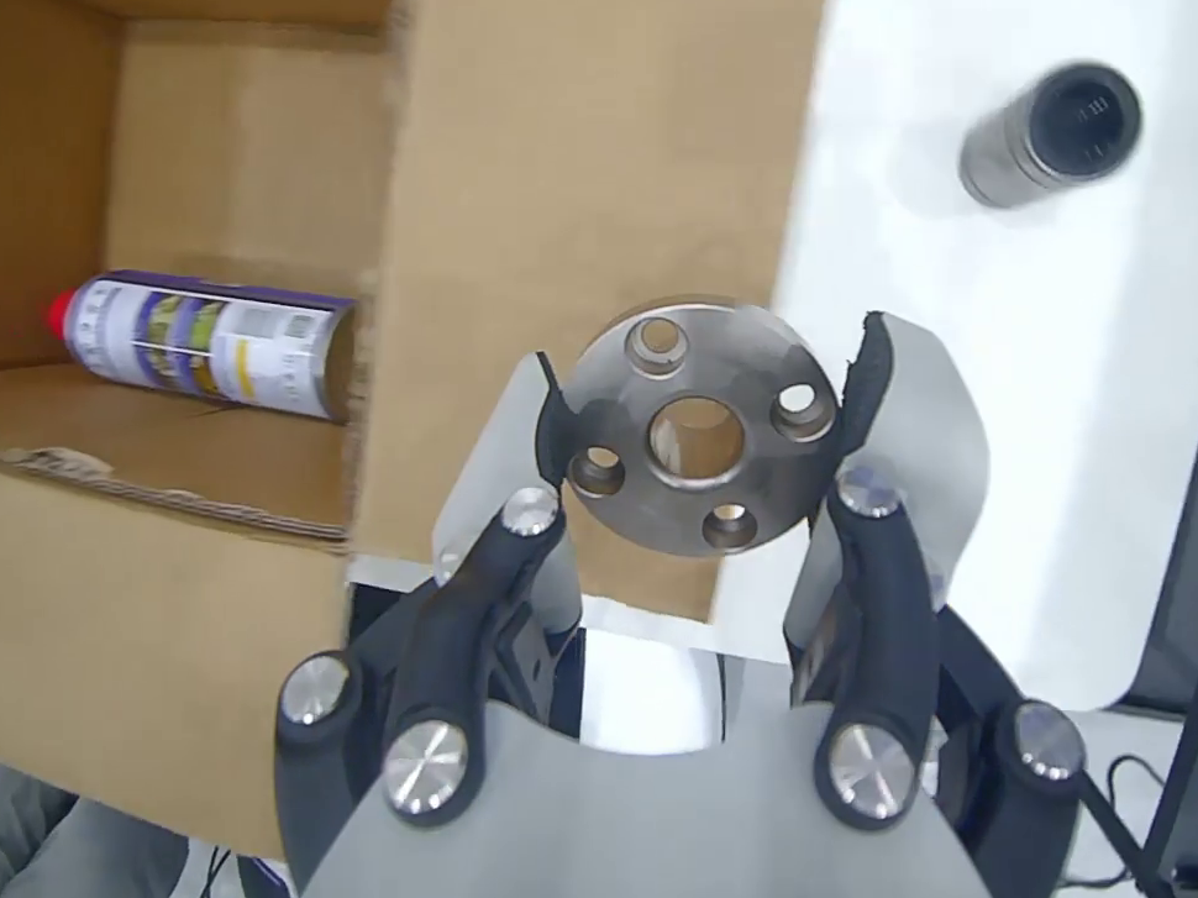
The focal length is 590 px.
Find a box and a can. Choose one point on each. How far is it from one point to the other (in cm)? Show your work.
Box: at (303, 29), depth: about 33.0 cm
Can: at (280, 350), depth: about 28.0 cm
Difference in the image plane: about 19.1 cm
Depth difference = 33.0 - 28.0 = 5.0 cm
Distance = sqrt(difference in the image plane^2 + depth difference^2) = sqrt(19.1^2 + 5.0^2) = 19.7 cm
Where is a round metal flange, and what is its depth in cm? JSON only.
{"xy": [665, 413], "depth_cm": 11.4}
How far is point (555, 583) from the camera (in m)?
0.090
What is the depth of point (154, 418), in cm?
27.1
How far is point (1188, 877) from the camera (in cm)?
50.3
